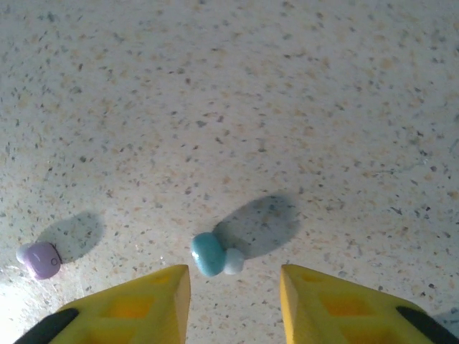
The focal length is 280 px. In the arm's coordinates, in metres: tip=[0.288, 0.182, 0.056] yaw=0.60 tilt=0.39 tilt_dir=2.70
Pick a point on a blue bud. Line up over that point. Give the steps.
Blue bud: pixel (209, 254)
Where the gripper would land: (253, 233)
Offset right in the image ≈ -0.020 m
Offset up in the image ≈ -0.007 m
Image right, in the arm's axes = (cos(yaw), sin(yaw)) = (cos(0.60), sin(0.60)) = (0.825, 0.565)
Image up, in the arm's axes = (-sin(yaw), cos(yaw)) = (-0.565, 0.825)
Move = offset right · image right + offset up · image up = -0.020 · (0.825, 0.565) + (-0.007) · (-0.565, 0.825) = (-0.013, -0.017) m
New position = tip + move = (0.288, 0.182) + (-0.013, -0.017) = (0.275, 0.165) m
Distance to move = √((-0.013)² + (-0.017)²) = 0.021 m
Lined up already (within 0.02 m)? 0.021 ≥ 0.02, so no
